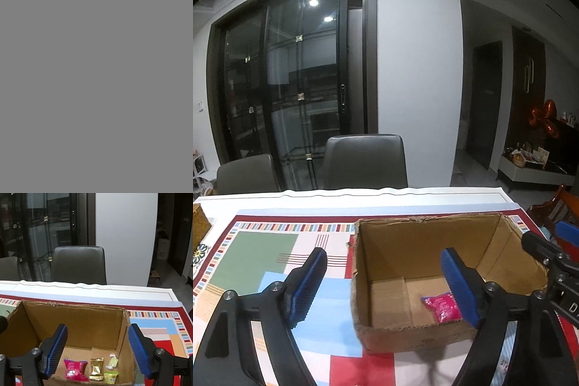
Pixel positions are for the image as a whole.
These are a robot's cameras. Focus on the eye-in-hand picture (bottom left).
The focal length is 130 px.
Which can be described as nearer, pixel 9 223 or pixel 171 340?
pixel 171 340

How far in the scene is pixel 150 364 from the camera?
0.215 feet

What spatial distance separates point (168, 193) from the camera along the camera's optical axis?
2276mm

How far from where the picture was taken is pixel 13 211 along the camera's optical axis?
1.19 meters

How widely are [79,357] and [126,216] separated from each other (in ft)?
3.88

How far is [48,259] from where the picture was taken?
1.53 metres

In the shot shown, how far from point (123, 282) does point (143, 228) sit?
631mm

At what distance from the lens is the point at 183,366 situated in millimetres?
59

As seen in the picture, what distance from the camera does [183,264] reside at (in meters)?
2.18

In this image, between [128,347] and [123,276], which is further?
[123,276]

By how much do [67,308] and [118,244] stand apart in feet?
3.61

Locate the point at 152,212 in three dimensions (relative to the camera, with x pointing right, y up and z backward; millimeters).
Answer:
(529, 730, -974)

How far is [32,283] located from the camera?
622 millimetres

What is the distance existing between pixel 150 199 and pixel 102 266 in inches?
33.02

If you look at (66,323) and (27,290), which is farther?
(27,290)

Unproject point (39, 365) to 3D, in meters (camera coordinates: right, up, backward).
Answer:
(-0.035, -0.047, -0.064)

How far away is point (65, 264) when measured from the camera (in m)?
0.85
